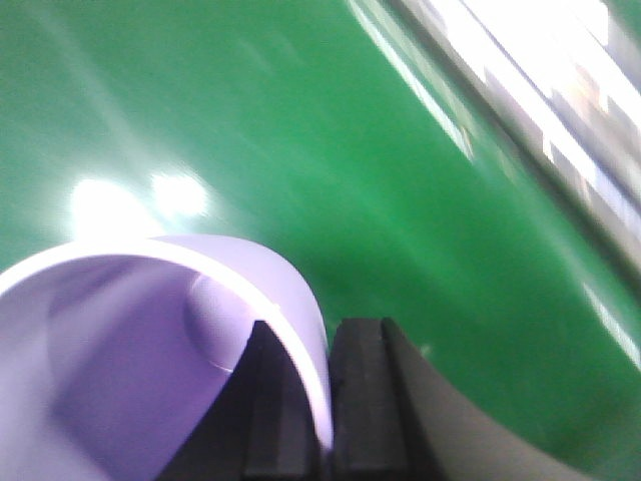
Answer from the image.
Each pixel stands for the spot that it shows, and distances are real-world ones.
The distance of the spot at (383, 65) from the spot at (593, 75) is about 10.3 cm.
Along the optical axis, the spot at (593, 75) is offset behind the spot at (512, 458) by 18.3 cm.
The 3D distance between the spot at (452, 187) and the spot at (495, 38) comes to 7.9 cm.
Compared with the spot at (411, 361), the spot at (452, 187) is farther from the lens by 14.6 cm.
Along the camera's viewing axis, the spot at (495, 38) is 24.9 cm out.
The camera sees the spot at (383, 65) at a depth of 24.9 cm.
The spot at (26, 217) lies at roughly 24.4 cm from the camera.
